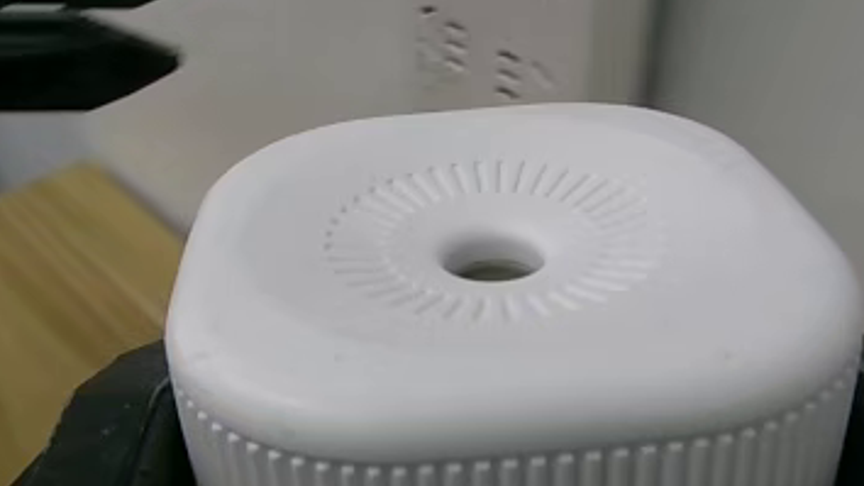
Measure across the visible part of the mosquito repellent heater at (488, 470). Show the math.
True size ≈ 4.9 cm
Endpoints: (194, 470), (835, 470)
Size in the image = 835 - 194 = 641 px
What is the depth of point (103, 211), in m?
0.62
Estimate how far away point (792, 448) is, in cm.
6.8
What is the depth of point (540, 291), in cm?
7.6
